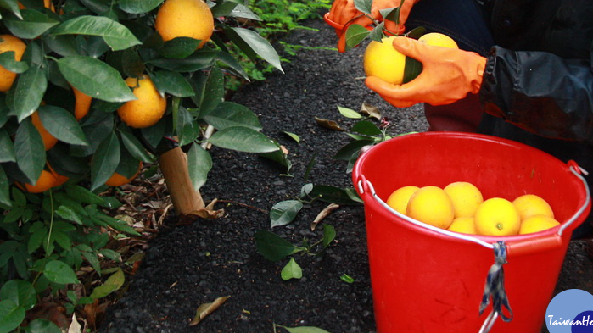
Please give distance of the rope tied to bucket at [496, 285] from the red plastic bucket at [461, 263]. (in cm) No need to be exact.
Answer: Around 6 cm.
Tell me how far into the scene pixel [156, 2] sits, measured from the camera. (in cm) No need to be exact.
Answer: Its depth is about 149 cm.
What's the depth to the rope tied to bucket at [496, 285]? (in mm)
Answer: That's 1536 mm.
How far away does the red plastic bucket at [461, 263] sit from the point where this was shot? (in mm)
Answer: The depth is 1580 mm.
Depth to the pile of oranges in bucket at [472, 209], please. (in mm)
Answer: 1783 mm.
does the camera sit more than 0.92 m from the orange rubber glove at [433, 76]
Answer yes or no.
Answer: Yes
